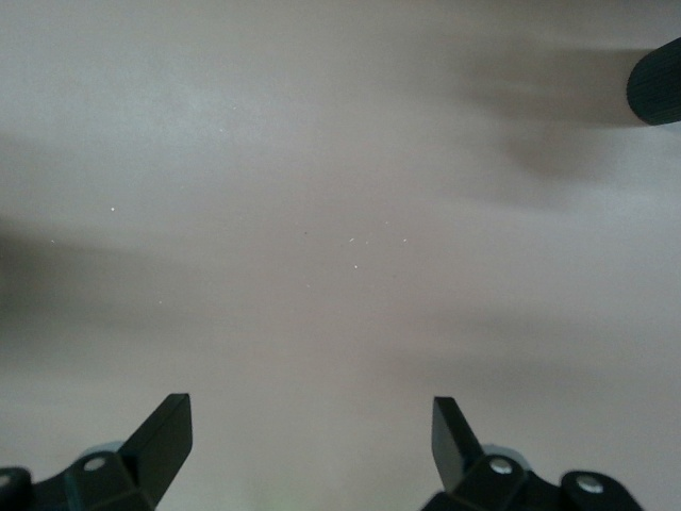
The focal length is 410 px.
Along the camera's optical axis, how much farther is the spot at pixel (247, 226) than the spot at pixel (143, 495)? roughly 47.2 centimeters
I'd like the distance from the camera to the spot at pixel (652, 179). roughly 55.3 centimeters
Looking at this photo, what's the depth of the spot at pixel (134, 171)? roughly 56.9 centimeters
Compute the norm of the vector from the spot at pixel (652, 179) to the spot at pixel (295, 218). roughly 48.9 centimeters
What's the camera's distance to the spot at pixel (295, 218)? roughly 57.3 centimeters
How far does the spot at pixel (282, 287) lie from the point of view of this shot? roughly 58.9 centimeters
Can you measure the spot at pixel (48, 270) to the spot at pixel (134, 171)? roughly 19.9 centimeters
